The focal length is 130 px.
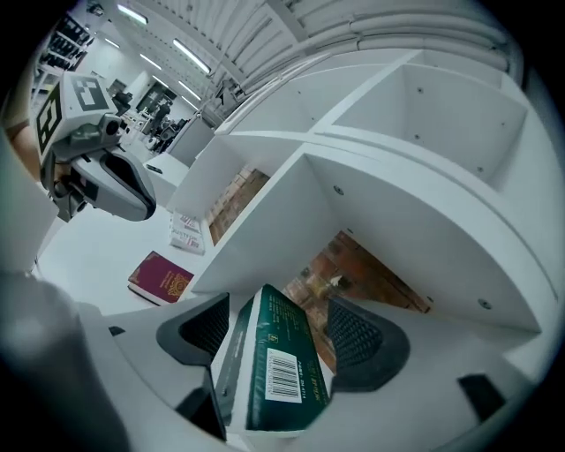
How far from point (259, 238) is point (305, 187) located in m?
0.088

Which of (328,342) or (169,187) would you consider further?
(169,187)

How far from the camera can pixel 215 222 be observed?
2.755 ft

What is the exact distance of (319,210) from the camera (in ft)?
0.674

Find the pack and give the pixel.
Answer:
[277,361]

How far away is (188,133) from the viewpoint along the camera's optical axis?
174.6cm

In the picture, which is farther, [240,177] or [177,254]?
[240,177]

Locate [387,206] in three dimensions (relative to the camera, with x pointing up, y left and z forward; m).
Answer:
(0.019, -0.090, 0.094)

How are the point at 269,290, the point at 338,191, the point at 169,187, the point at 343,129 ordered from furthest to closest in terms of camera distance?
the point at 169,187
the point at 269,290
the point at 338,191
the point at 343,129

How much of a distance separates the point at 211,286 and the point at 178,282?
303mm

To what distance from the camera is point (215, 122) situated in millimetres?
2618

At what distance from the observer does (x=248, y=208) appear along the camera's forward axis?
0.480 ft

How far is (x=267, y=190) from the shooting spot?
14.0 cm

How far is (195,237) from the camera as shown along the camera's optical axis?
62.8cm

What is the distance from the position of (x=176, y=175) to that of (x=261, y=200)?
1637 millimetres

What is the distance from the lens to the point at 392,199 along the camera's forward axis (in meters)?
0.083

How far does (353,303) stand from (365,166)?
0.313 feet

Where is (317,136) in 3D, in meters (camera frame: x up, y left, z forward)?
(0.106, -0.042, 0.132)
